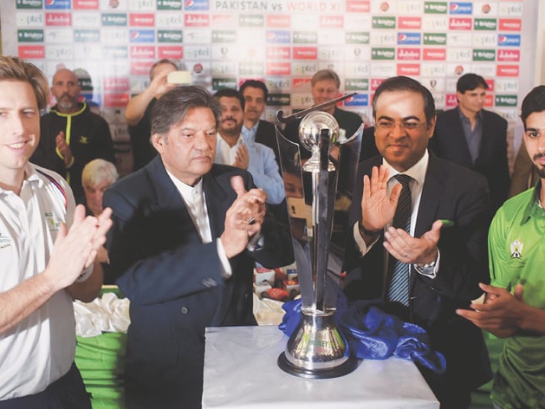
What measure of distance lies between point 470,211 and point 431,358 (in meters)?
0.67

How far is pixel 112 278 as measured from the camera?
6.20ft

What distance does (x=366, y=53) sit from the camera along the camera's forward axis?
517 centimetres

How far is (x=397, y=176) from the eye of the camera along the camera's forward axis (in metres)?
2.08

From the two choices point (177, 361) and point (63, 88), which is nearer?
point (177, 361)

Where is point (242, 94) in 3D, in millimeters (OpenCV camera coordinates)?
(-231, -844, 4874)

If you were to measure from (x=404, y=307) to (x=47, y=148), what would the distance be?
3371mm

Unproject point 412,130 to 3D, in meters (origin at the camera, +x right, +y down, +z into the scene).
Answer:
(0.46, -0.24, 2.09)

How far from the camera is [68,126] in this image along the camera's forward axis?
4.68m

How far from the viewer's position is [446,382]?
78.7 inches

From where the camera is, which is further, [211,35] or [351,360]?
[211,35]

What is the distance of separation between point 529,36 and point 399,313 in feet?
13.3

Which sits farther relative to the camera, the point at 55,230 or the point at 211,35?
the point at 211,35

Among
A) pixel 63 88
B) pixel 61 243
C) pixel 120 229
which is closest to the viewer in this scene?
pixel 61 243

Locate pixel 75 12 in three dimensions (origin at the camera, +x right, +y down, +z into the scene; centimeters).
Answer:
(-153, -150, 500)

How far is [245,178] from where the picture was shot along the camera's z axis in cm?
212

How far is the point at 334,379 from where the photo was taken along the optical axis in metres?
1.34

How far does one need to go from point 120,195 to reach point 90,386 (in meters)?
1.36

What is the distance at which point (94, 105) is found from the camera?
16.8 ft

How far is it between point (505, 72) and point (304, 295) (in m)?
4.41

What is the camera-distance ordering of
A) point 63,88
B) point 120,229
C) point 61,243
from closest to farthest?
point 61,243
point 120,229
point 63,88

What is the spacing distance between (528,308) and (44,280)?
1172 millimetres

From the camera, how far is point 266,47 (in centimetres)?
512
